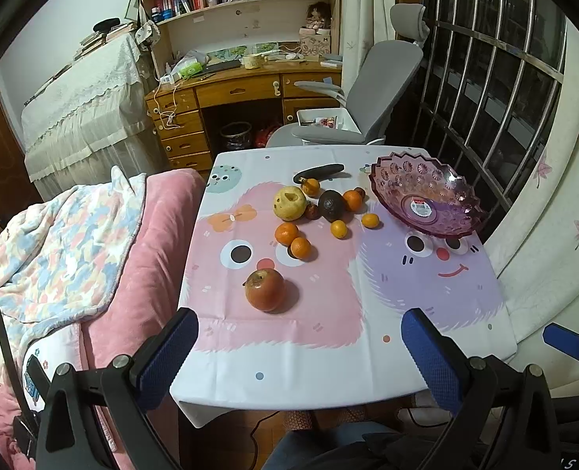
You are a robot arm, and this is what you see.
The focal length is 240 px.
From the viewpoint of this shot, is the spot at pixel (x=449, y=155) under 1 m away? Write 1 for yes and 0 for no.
1

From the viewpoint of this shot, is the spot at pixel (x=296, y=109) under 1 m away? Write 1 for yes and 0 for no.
0

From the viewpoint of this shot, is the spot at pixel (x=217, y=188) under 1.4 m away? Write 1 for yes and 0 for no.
1

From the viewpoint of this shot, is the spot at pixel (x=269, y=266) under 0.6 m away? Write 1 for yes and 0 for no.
1

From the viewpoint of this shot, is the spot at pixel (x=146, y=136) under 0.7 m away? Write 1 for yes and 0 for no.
0

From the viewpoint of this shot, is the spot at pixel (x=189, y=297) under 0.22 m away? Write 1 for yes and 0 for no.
0

